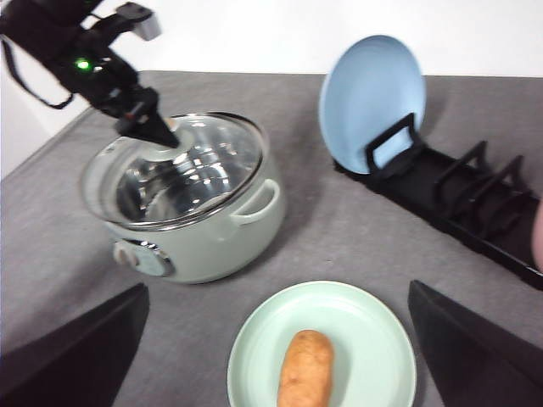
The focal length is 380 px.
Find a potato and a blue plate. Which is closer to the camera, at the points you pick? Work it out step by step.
Potato: pixel (305, 369), depth ≈ 38.2 cm
Blue plate: pixel (373, 89), depth ≈ 59.0 cm
Compare the depths: 38.2 < 59.0
Closer: potato
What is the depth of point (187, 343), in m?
0.488
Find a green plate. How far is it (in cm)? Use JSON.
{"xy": [365, 340], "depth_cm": 43.7}
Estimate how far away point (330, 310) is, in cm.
46.8
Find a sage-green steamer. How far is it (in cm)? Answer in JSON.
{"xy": [230, 246], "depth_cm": 48.1}
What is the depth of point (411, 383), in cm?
38.6
